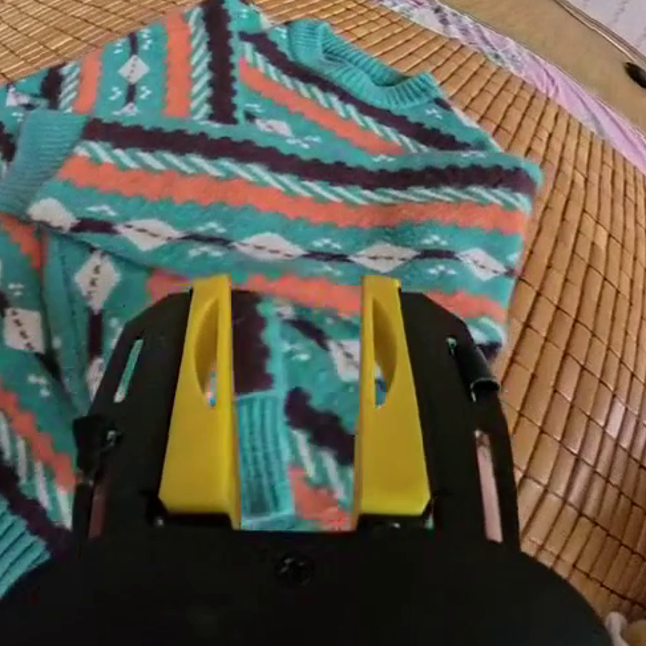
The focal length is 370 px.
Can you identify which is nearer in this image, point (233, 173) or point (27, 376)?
point (27, 376)

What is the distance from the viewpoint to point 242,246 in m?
0.259

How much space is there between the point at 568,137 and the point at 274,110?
44.3 cm

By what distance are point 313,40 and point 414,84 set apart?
139 millimetres

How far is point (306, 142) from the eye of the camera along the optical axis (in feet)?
1.040

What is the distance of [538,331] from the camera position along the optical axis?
1.023 ft

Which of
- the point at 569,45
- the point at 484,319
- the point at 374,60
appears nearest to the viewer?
the point at 484,319

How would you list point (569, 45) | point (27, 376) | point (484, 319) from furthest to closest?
point (569, 45) → point (484, 319) → point (27, 376)

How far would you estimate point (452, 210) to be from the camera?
296mm

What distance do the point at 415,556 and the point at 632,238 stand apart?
54.6 cm

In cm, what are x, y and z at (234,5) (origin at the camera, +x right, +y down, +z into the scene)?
(-9.4, -34.8, 30.9)

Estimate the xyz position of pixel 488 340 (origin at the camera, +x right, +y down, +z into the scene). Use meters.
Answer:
(0.120, 0.015, 0.257)

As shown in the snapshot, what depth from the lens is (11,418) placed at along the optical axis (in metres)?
0.191

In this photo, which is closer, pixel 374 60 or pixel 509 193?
pixel 509 193

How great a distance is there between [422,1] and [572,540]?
0.870 metres

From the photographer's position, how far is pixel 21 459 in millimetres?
185

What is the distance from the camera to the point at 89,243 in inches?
8.96

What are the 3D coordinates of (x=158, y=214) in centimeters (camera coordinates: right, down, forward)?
(-11.9, -7.7, 24.5)

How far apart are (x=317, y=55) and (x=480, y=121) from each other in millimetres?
224

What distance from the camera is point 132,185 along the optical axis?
244 mm

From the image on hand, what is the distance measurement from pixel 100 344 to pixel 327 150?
251 millimetres

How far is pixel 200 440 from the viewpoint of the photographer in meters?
0.070

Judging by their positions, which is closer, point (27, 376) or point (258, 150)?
point (27, 376)
